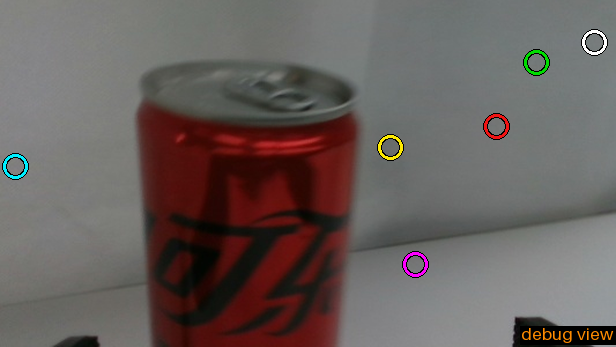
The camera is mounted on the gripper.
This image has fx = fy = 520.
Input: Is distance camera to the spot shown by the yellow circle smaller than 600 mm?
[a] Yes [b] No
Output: a
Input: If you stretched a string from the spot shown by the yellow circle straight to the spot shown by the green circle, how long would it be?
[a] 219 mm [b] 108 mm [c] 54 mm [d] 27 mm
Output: b
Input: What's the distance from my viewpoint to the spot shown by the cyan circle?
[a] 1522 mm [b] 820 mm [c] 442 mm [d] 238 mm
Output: d
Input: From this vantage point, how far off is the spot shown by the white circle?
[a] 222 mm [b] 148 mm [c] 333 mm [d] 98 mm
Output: c
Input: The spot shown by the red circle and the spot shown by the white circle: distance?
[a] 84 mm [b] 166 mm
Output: a
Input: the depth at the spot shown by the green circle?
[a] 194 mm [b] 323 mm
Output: b
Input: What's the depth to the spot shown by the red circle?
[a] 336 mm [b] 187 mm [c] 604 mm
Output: a
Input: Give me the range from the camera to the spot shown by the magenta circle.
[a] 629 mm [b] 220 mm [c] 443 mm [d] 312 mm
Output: d
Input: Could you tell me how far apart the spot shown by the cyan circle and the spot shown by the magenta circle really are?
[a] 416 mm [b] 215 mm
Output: b
